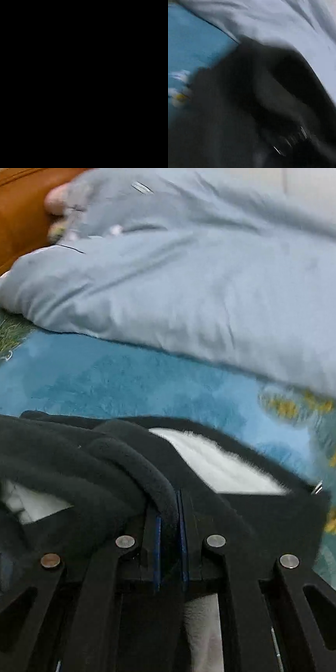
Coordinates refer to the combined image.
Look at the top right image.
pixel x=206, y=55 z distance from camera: 34 centimetres
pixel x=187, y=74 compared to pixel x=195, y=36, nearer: pixel x=187, y=74
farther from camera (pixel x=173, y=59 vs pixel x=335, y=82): pixel x=335, y=82
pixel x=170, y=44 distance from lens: 31 centimetres
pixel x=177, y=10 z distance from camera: 39 centimetres
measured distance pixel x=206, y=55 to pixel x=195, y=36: 6 centimetres
